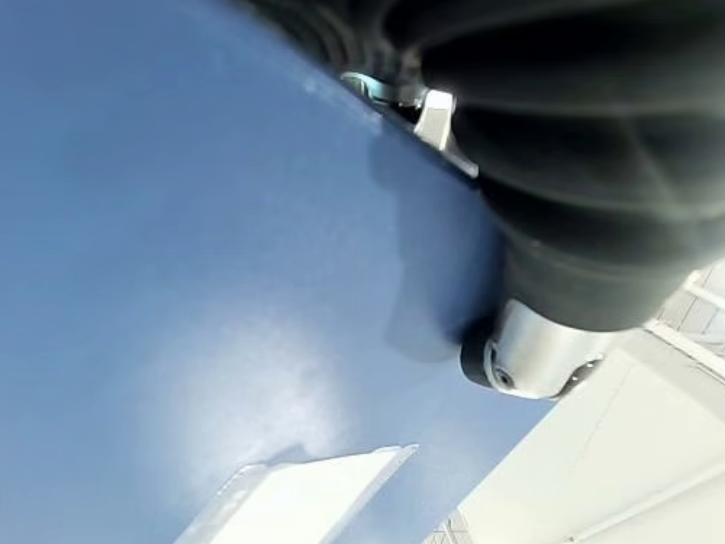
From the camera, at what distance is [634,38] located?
0.053 metres

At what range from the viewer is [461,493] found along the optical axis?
15.6cm

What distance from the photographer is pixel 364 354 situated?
0.340 feet

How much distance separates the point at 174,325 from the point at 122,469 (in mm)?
37

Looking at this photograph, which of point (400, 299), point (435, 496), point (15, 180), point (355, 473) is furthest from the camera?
point (435, 496)

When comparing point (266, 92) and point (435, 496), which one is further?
point (435, 496)

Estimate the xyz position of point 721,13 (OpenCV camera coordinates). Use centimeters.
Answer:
(3.7, -2.6, 5.0)

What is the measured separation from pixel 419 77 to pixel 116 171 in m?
0.054

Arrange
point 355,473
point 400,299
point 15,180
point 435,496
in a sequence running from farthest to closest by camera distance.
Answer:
point 435,496
point 355,473
point 400,299
point 15,180

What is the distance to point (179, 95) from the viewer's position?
0.240 feet

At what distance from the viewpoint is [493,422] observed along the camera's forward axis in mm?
140

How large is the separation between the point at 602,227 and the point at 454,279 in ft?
0.115

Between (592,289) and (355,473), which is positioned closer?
(592,289)

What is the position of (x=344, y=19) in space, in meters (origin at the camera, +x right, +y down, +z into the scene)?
(-0.003, -0.043, 0.084)

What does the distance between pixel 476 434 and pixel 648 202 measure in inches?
3.87

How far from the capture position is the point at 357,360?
10.4 centimetres

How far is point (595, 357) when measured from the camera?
91 mm

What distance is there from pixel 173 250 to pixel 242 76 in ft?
0.100

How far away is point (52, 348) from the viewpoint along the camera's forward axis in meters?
0.075

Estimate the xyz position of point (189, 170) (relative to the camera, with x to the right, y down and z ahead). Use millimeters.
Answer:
(-29, -17, 77)

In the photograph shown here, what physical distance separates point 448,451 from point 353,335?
67mm

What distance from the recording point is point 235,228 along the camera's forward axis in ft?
0.268

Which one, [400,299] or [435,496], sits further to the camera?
[435,496]
